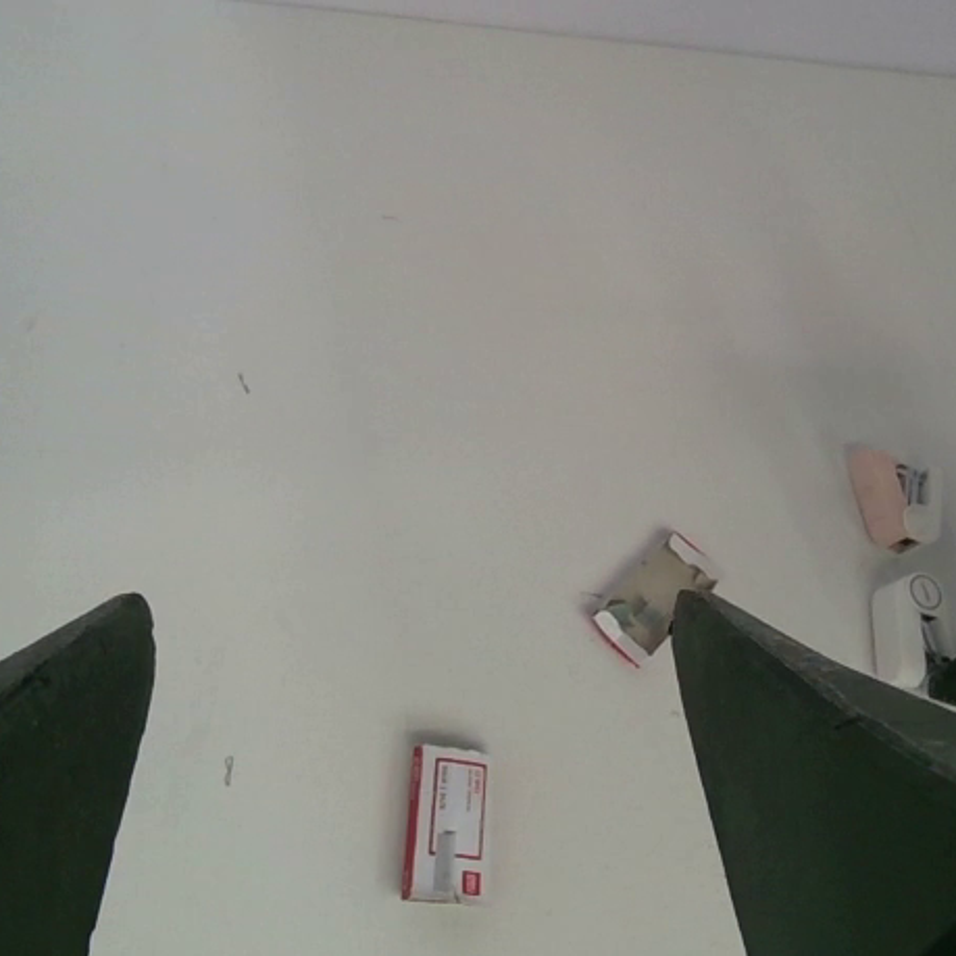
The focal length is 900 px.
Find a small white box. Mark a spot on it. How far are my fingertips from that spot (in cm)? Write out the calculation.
Where the fingertips would meet: pixel (413, 612), depth ≈ 14.9 cm
Small white box: pixel (446, 800), depth ≈ 40.9 cm
Ahead = object depth − fingertip depth = 40.9 − 14.9 = 26.0 cm
Right of the fingertips ≈ 1.1 cm
Down from the fingertips ≈ 11.7 cm
Distance = √(ahead² + right² + down²) = √(26.0² + 1.1² + 11.7²) = 28.5 cm
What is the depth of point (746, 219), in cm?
64.3
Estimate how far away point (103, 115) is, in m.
0.524
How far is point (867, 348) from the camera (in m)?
0.624
